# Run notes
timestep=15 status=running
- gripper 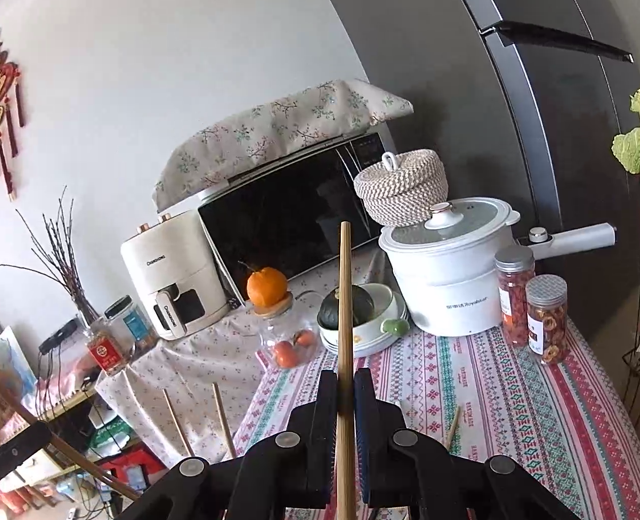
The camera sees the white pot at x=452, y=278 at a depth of 16.4 inches.
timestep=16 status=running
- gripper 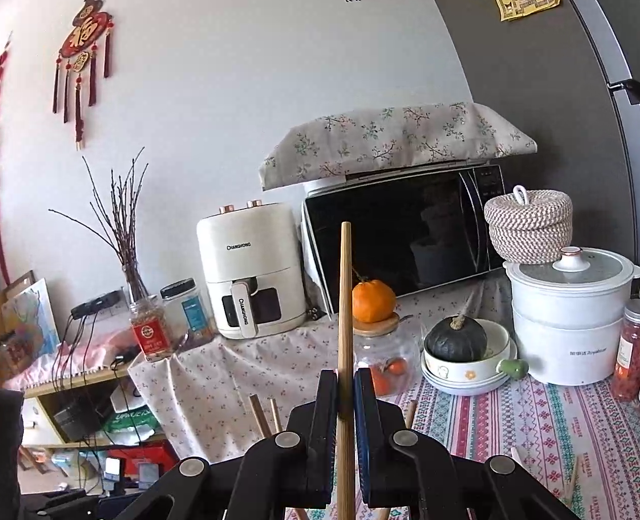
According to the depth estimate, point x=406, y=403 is 17.8 inches from the camera.
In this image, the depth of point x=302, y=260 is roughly 29.1 inches.
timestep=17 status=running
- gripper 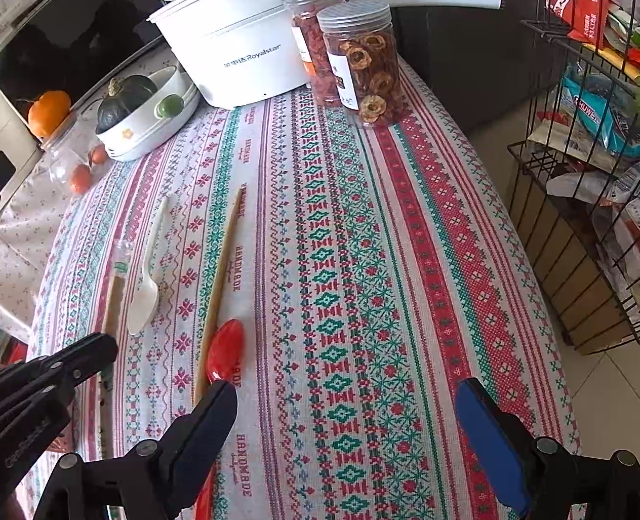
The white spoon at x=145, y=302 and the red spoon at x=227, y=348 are 3.8 inches apart.
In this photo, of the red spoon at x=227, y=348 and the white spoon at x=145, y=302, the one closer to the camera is the red spoon.
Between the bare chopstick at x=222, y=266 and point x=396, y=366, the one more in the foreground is point x=396, y=366.
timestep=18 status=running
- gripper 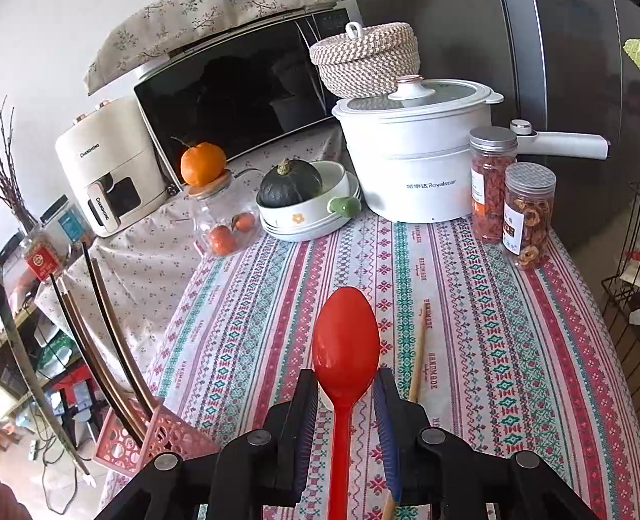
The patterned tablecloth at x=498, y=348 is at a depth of 10.1 inches.
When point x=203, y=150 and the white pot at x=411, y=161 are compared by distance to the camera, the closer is the white pot at x=411, y=161.
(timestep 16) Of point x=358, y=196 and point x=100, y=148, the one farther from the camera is point x=100, y=148.
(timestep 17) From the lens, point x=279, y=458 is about 6.0 inches away.
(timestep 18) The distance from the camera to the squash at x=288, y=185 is 17.8 inches.
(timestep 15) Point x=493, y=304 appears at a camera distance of 16.6 inches.
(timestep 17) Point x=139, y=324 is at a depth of 8.5 inches.
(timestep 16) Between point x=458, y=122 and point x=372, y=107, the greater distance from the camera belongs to point x=372, y=107.
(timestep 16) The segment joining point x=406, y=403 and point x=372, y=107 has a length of 32.1 inches.
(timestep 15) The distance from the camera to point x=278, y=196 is 26.1 inches.
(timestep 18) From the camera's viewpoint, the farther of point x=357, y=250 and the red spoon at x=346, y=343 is point x=357, y=250.
